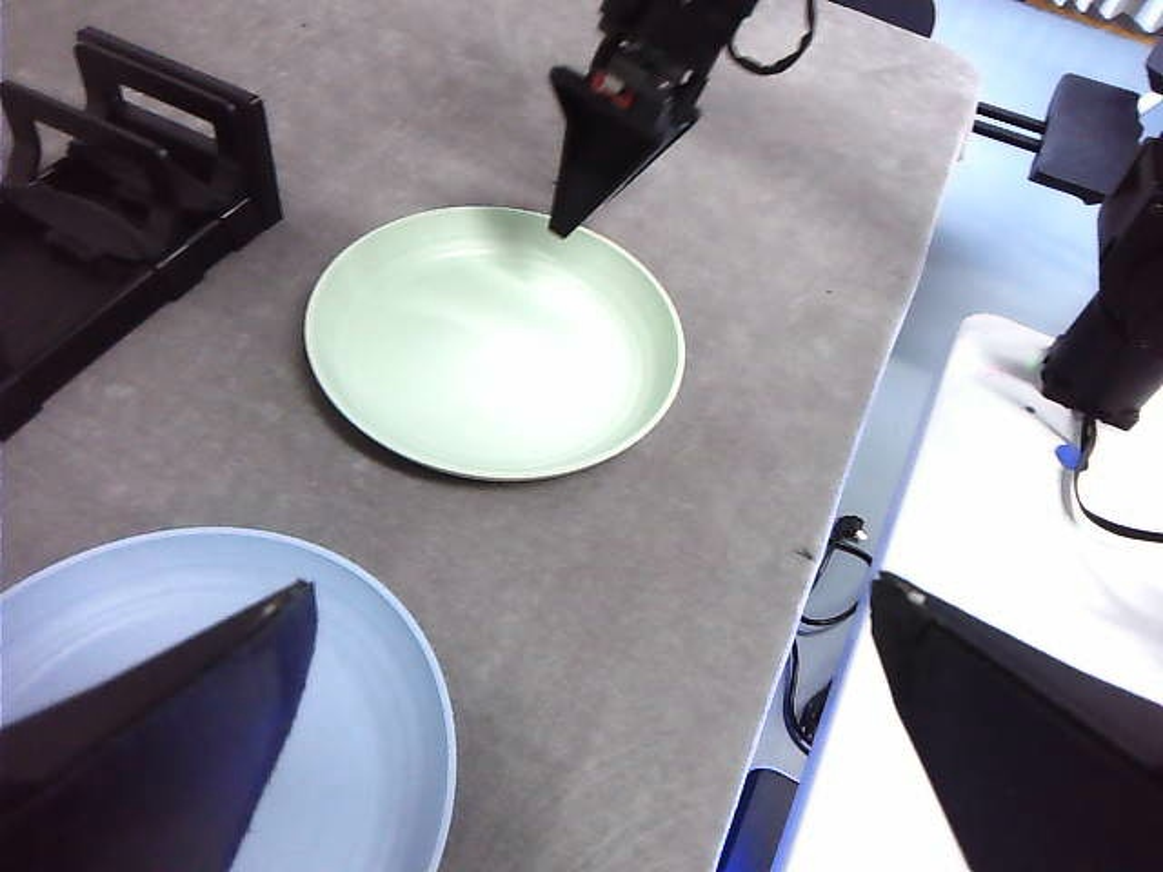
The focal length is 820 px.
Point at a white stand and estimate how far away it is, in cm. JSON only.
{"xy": [1018, 545], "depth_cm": 43.4}
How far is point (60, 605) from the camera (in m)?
0.32
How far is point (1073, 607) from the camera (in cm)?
41.5
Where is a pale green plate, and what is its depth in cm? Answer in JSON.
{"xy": [491, 346], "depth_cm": 46.0}
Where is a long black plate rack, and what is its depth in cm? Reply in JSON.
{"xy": [109, 173], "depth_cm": 46.3}
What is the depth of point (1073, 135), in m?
1.41
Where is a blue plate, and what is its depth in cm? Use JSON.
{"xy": [373, 727], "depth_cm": 32.2}
